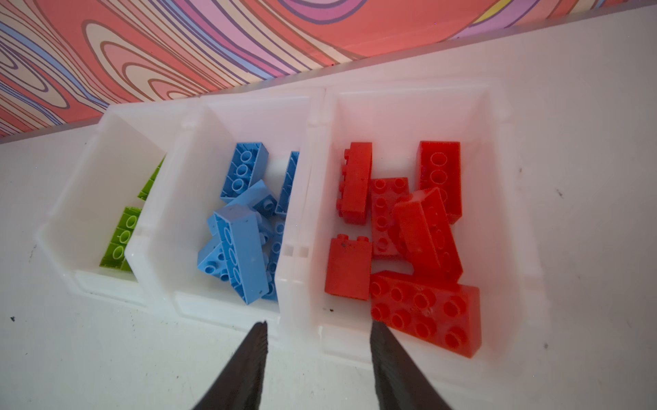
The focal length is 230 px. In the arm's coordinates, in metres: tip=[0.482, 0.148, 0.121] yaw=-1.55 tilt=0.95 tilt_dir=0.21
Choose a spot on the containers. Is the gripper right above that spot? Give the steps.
Containers: pixel (309, 106)
Spot straight below the gripper: (337, 330)
Error right in the image ≈ -0.012 m
Error up in the image ≈ 0.155 m
Image right, in the arm's axes = (cos(yaw), sin(yaw)) = (cos(-1.55), sin(-1.55)) = (0.021, -1.000)
Image up, in the arm's axes = (-sin(yaw), cos(yaw)) = (1.000, 0.021)
Move = error right × image right + error up × image up = -0.012 × (0.021, -1.000) + 0.155 × (1.000, 0.021) = (0.155, 0.015) m
Target = tip + move = (0.482, 0.148) + (0.155, 0.015) = (0.637, 0.163) m
Distance to move = √(0.155² + 0.015²) = 0.156 m
Lined up (within 0.02 m)? 0.156 ≥ 0.02, so no
